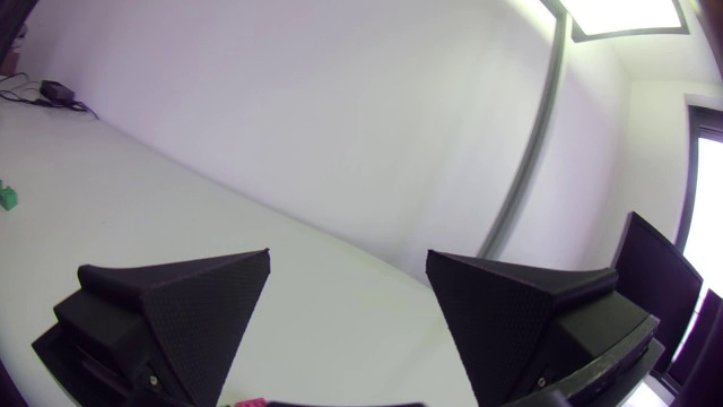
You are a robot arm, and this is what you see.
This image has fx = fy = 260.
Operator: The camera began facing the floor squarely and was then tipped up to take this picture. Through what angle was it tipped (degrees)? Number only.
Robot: 81
